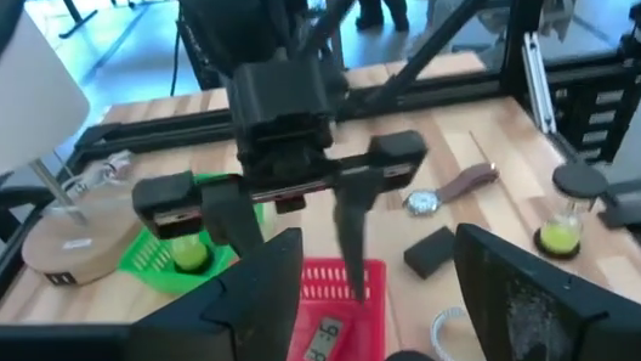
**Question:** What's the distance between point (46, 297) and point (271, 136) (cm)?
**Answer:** 40.8

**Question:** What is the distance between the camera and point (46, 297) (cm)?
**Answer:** 47.7

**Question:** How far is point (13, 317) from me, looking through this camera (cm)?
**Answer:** 46.4

